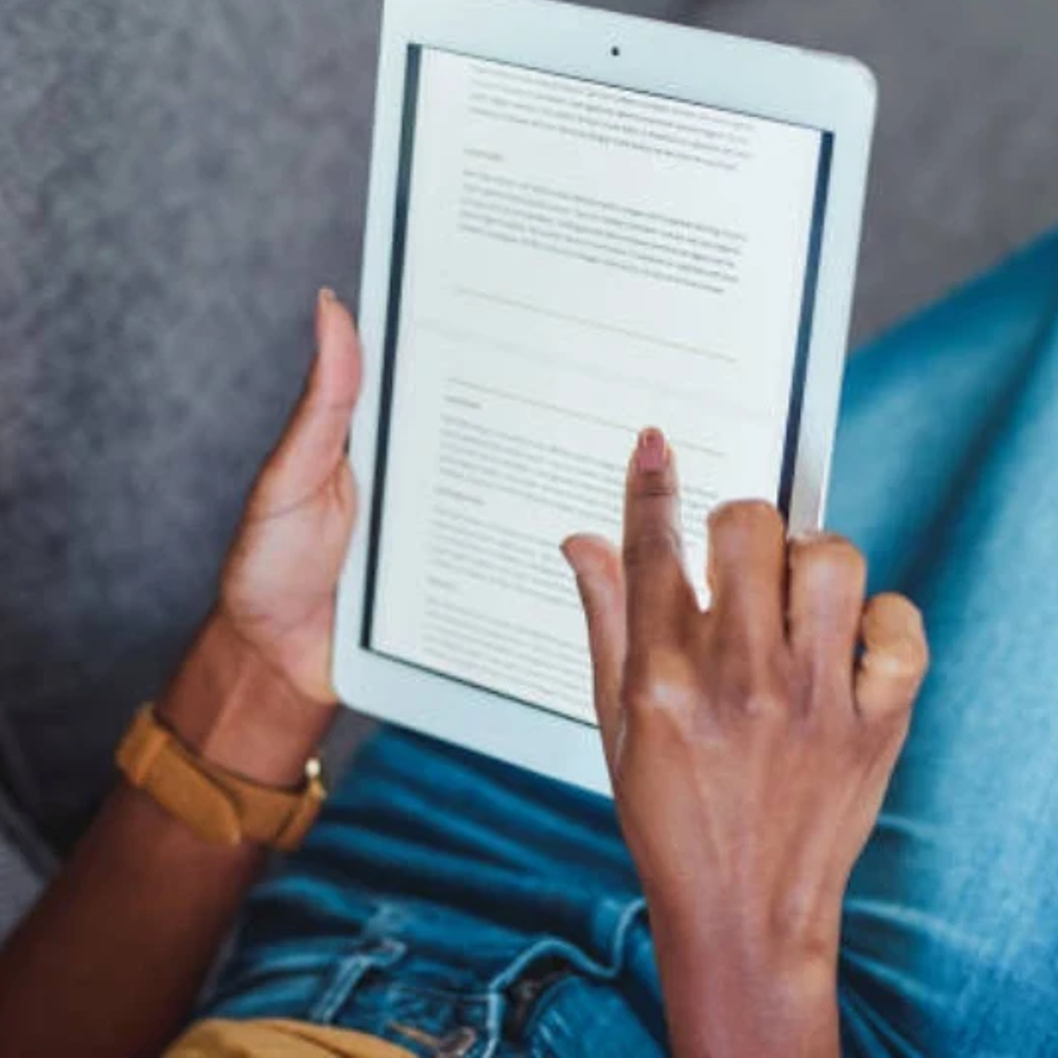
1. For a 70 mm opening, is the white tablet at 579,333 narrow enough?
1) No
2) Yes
1) No
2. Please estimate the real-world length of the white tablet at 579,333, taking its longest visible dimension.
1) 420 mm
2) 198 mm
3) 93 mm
2) 198 mm
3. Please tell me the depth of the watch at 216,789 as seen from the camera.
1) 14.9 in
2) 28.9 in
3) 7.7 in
2) 28.9 in
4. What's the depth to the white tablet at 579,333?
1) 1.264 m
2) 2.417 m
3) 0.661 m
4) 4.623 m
3) 0.661 m
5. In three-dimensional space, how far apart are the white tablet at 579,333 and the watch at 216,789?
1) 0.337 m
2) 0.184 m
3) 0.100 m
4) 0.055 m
2) 0.184 m
